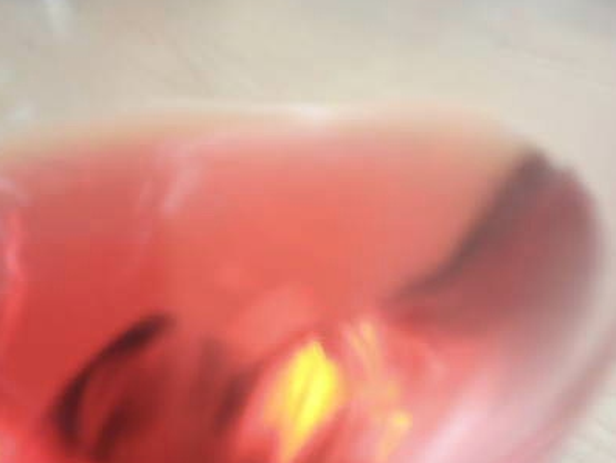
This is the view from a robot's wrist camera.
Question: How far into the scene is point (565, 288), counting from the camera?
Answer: That's 26.0 centimeters.

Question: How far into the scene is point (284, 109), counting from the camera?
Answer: That's 41.4 centimeters.

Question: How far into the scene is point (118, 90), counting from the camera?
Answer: That's 45.4 centimeters.

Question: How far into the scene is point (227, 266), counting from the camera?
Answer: That's 28.5 centimeters.

